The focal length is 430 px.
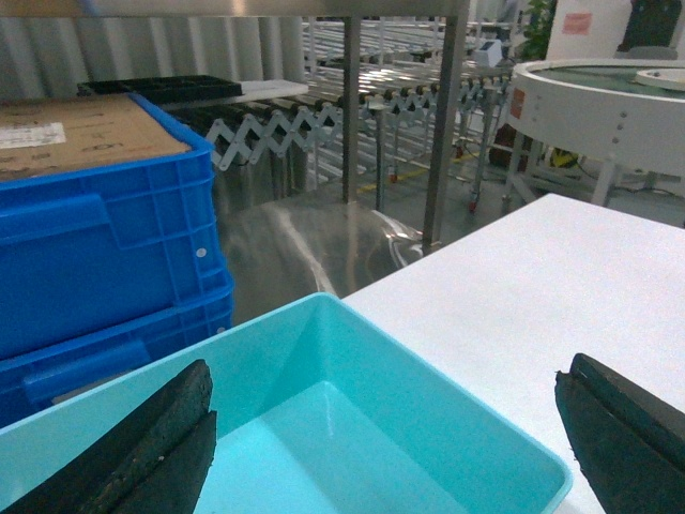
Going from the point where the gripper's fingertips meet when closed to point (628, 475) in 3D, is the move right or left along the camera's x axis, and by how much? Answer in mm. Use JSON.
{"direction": "right", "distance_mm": 44}

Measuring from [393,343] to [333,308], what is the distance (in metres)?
0.07

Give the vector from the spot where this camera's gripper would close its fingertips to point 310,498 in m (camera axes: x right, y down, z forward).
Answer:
(-0.040, 0.151, 0.225)

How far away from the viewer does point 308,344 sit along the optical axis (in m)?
0.40

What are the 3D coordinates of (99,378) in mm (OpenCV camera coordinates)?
(-252, 109, 428)

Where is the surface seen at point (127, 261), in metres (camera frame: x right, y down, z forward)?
(-0.215, -0.007, 0.413)

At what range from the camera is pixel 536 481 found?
0.25 m

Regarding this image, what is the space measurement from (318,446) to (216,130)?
1213 millimetres

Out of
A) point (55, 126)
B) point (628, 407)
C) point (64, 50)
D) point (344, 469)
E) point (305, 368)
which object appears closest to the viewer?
point (628, 407)

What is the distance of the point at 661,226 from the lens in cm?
75.4

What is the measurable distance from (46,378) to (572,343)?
0.54 metres

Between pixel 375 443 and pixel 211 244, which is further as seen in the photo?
pixel 211 244

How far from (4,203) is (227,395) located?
231 millimetres

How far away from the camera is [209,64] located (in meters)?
1.91

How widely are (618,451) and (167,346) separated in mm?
461

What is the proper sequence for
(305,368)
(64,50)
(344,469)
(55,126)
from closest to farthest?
(344,469) → (305,368) → (55,126) → (64,50)

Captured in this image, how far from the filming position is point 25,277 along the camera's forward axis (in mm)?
370

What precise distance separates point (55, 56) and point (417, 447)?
189.9 cm

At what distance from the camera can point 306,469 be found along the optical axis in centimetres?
34.5

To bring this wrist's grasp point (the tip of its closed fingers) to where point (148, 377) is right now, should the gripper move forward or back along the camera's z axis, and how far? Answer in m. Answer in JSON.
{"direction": "forward", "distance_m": 0.209}

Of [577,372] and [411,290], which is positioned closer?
[577,372]

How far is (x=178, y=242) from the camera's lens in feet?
1.42

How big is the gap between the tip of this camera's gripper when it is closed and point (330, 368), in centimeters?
32.3

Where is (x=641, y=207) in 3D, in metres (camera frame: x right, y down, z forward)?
(1.052, -0.225, 1.568)

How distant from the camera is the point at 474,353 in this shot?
474mm

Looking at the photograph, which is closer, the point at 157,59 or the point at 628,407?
the point at 628,407

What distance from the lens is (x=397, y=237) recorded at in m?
1.31
